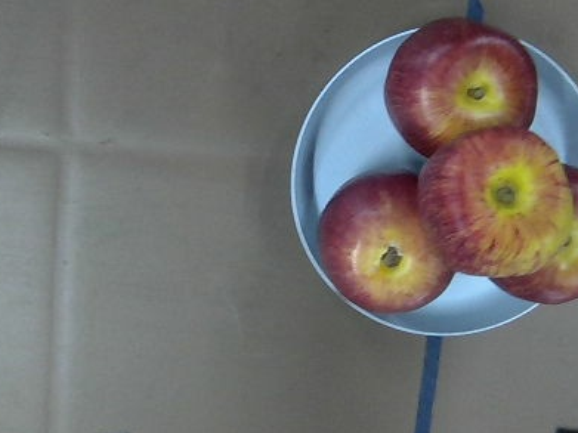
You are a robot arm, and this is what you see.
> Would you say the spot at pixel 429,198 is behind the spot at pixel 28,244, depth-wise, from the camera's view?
No.
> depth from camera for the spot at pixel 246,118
41.0 centimeters.
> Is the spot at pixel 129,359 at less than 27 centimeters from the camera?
No.
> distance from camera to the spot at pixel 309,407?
44.4 centimeters.
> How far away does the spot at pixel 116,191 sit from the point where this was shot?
41.7 centimeters.
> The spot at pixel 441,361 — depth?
43.9 centimeters.
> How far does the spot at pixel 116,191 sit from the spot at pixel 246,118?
9.1 centimeters.
